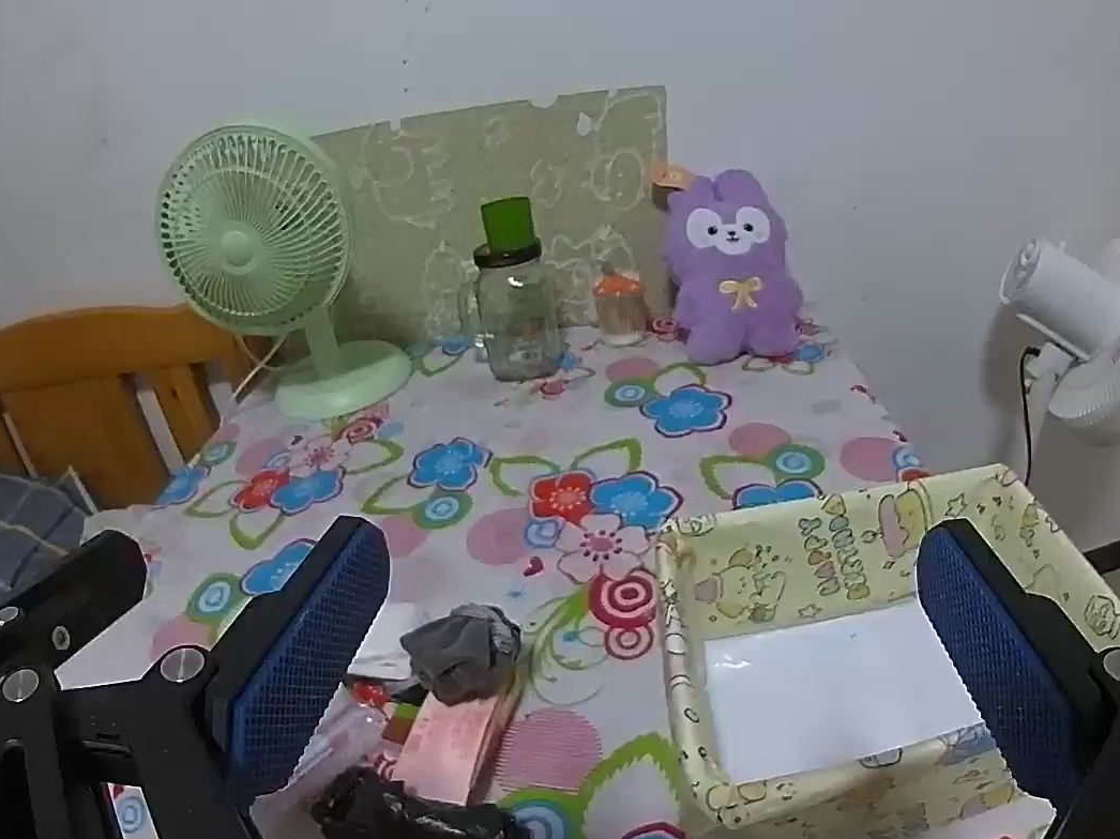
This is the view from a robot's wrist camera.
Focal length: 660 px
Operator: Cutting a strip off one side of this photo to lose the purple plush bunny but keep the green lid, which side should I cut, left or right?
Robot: right
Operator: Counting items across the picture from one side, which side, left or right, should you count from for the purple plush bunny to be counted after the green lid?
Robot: left
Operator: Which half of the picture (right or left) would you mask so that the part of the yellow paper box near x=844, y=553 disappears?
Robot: right
